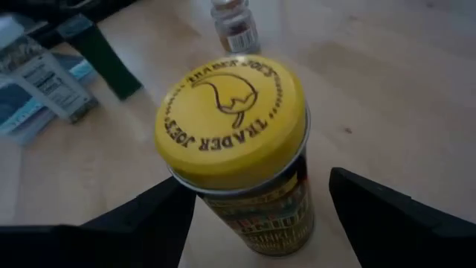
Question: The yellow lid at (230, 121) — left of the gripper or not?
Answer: Yes

